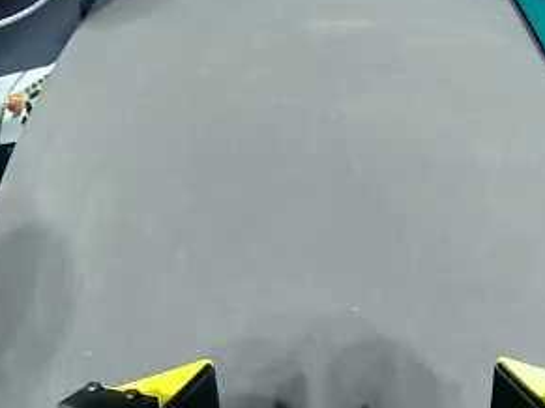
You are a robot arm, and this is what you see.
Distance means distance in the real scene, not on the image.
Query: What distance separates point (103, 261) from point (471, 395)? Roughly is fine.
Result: 30 cm
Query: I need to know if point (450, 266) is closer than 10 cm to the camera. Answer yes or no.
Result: no
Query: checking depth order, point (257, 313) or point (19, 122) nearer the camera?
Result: point (257, 313)
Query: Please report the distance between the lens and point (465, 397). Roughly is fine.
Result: 23 cm
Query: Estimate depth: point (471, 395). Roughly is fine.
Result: 23 cm
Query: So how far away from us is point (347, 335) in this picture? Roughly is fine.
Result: 26 cm
